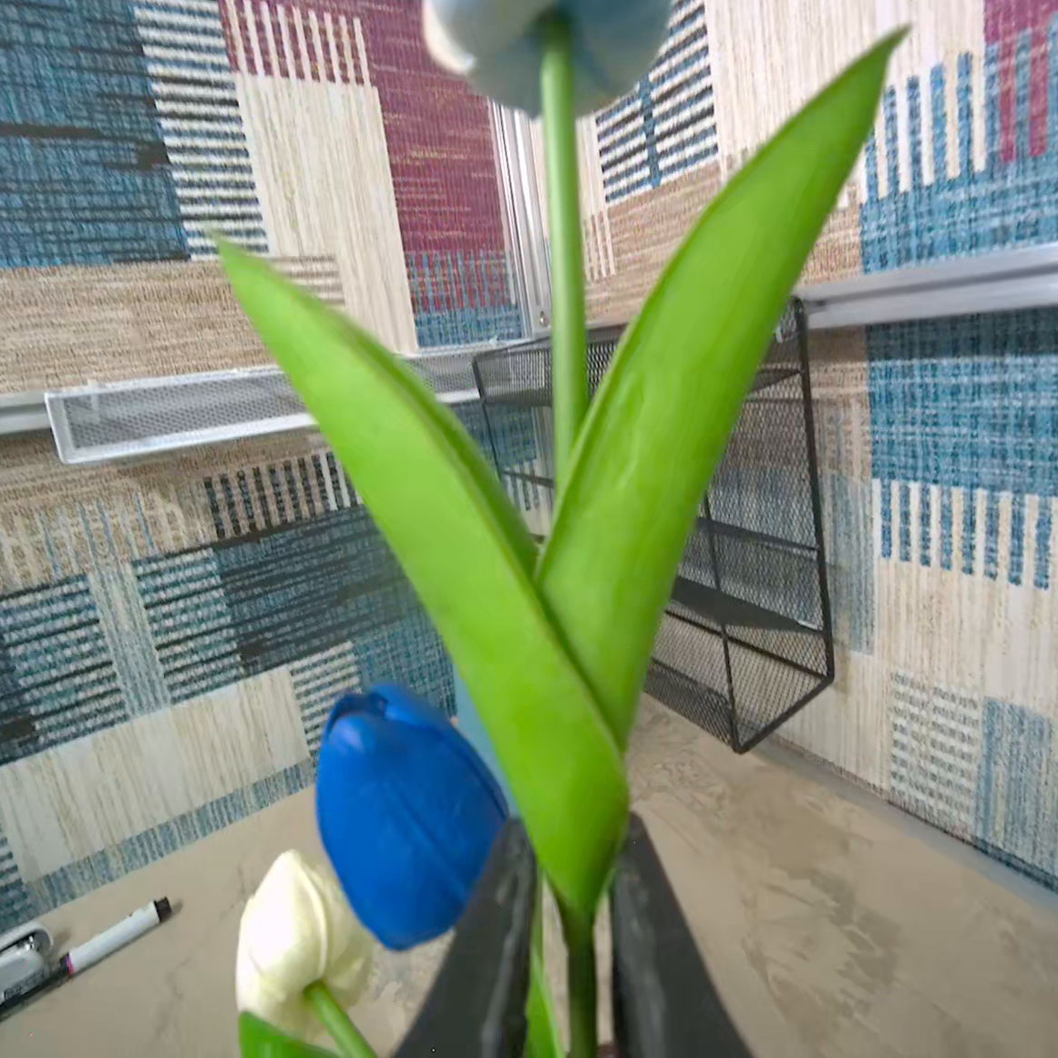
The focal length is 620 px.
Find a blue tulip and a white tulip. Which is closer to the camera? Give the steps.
Blue tulip: pixel (409, 801), depth ≈ 10.5 cm
White tulip: pixel (300, 941), depth ≈ 15.5 cm
Depths: 10.5 < 15.5
Answer: blue tulip
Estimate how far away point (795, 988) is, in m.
0.378
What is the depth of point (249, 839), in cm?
57.3
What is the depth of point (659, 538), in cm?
7.5
